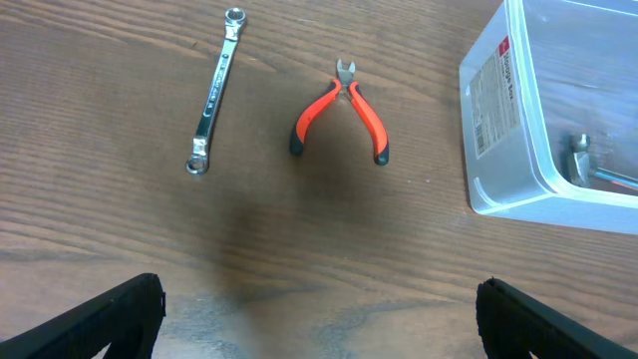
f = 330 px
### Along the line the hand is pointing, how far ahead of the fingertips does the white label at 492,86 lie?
About 16.9 cm along the axis.

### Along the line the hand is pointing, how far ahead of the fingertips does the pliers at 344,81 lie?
About 24.4 cm along the axis.

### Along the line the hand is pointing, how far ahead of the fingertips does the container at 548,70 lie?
About 29.0 cm along the axis.

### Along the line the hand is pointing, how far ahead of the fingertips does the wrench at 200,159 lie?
About 16.5 cm along the axis.

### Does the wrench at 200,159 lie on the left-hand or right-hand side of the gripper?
Pretty sure it's left.

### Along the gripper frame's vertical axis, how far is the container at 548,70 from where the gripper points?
Move the gripper 2.7 cm up.

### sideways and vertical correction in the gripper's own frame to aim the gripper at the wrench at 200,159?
Move the gripper 9.4 cm left and 2.5 cm down.

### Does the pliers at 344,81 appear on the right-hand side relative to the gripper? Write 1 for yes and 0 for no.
1

